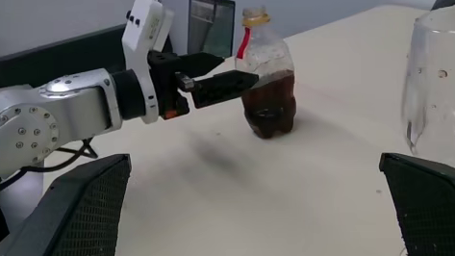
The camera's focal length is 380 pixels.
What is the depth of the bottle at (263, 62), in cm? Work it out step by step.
True size ≈ 14.5 cm
Edge pixels: (254, 8), (276, 132)
Size in the image = √((276 − 254)² + (132 − 8)²) = 126 px
Distance from the camera = focal length × true size / size in the image = 380 × 14.5 / 126 = 43.7 cm
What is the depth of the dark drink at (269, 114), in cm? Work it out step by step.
True size ≈ 7.4 cm
Edge pixels: (267, 76), (271, 137)
Size in the image = √((271 − 267)² + (137 − 76)²) = 61 px
Distance from the camera = focal length × true size / size in the image = 380 × 7.4 / 61 = 46.1 cm
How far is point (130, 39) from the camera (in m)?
0.34
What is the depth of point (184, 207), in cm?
38.2
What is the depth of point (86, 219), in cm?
7.1
